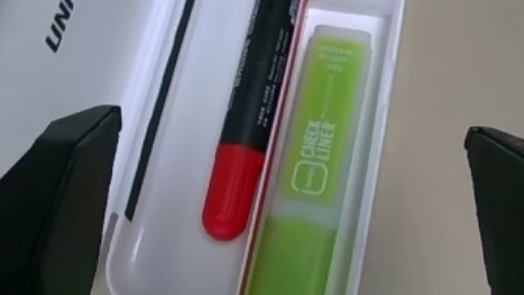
<question>How wide does the hand have to open to take the red cap at (237, 170)? In cm, please.</question>
<answer>The true width of the red cap at (237, 170) is 1.6 cm.</answer>
<question>What is the true length of the red cap at (237, 170), not its size in pixels? In cm, please.</question>
<answer>From one end to the other, the red cap at (237, 170) is roughly 3.5 cm.</answer>
